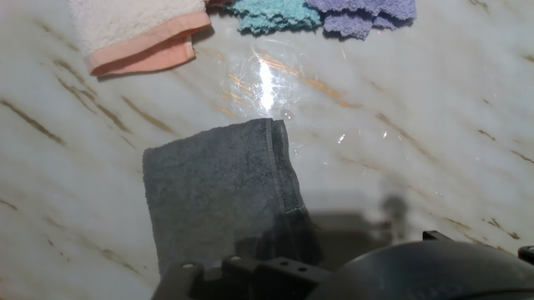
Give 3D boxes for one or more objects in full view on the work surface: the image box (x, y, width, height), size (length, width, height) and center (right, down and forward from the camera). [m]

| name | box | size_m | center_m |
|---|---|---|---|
| dark gray towel | [144, 119, 177, 155] | [0.166, 0.162, 0.044] | [-0.039, 0.058, 0.410] |

